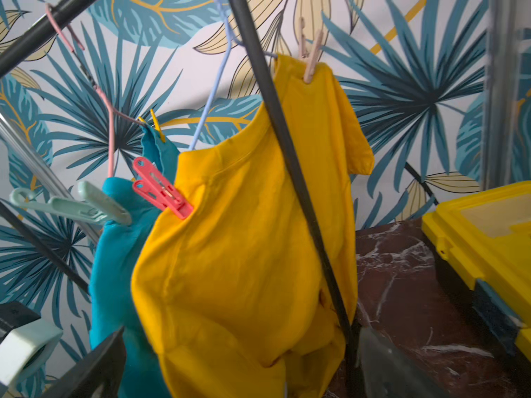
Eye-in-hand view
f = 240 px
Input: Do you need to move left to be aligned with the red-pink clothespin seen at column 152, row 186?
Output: yep
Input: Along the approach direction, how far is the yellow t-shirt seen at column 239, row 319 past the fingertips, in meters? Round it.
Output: 0.10 meters
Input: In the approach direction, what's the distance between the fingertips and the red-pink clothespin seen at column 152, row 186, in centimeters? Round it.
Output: 9 centimeters
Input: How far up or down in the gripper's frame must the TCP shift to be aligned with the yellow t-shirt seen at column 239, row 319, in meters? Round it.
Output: down 0.10 meters
